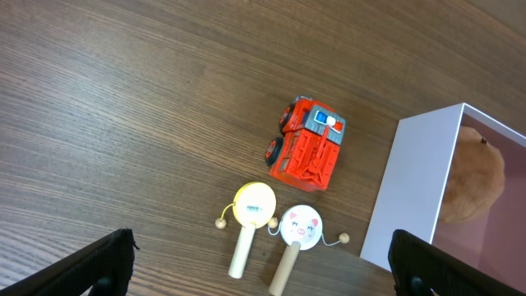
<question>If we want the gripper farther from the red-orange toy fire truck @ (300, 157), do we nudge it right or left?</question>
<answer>left</answer>
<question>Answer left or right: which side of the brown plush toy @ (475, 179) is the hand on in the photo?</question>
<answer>left</answer>
